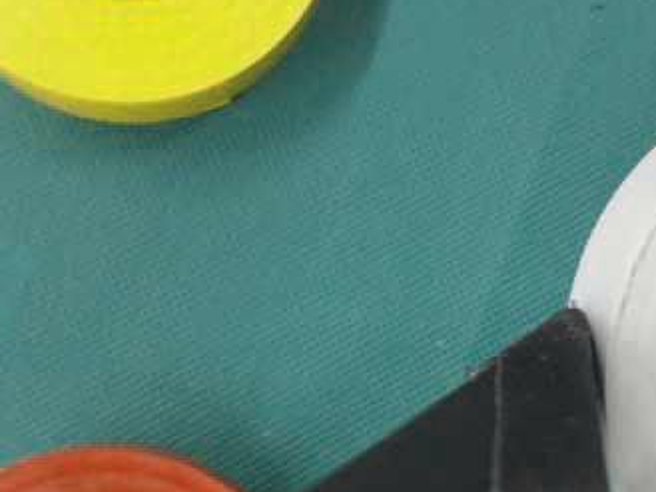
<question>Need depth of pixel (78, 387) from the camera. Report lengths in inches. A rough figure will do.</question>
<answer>Roughly 10 in from the viewpoint.</answer>
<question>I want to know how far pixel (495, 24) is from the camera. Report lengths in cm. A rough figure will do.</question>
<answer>It's about 26 cm away.</answer>
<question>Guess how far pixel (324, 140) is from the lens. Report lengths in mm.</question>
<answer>Approximately 252 mm.</answer>
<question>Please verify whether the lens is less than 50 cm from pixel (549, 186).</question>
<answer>Yes.</answer>
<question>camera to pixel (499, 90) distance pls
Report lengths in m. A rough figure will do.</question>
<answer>0.26 m or so.</answer>
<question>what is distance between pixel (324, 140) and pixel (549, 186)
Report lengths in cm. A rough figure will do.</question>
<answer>Approximately 5 cm.</answer>
